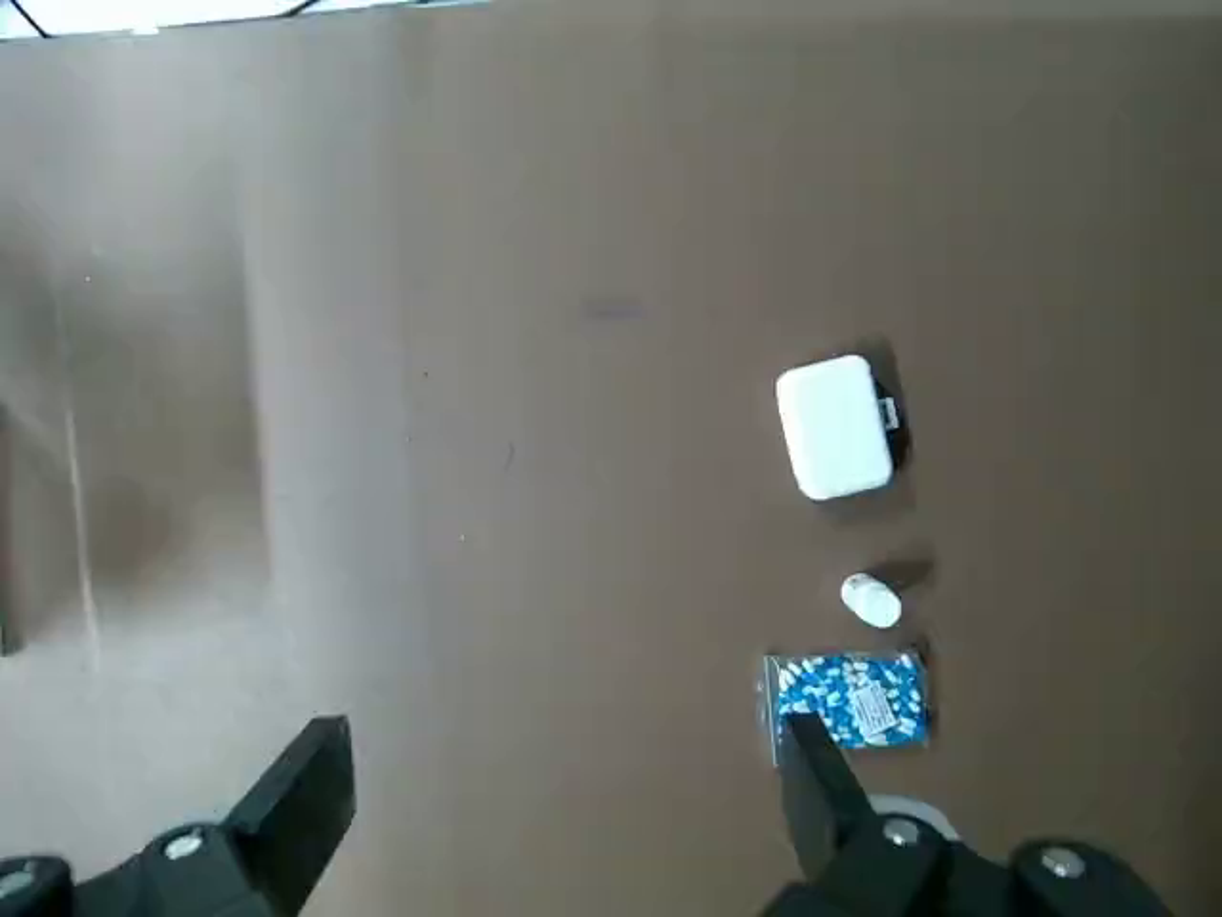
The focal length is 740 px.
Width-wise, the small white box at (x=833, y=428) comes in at 0.076 meters.
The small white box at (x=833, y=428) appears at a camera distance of 0.591 meters.
